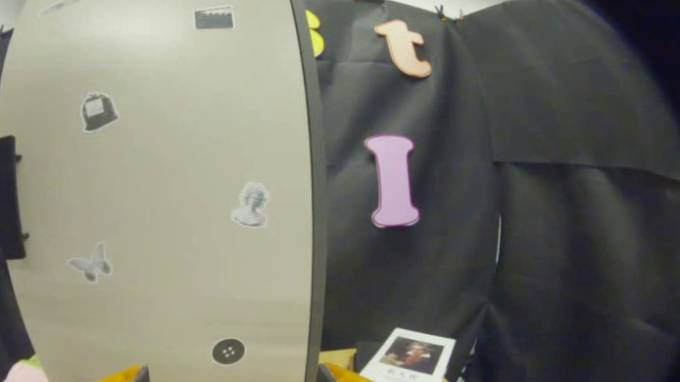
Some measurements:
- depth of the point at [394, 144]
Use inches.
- 32.5 inches
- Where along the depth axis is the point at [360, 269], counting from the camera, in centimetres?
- 77.2 centimetres
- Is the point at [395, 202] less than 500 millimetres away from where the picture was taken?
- Nope
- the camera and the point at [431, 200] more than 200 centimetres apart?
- Nope
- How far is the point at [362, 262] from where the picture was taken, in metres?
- 0.775 metres
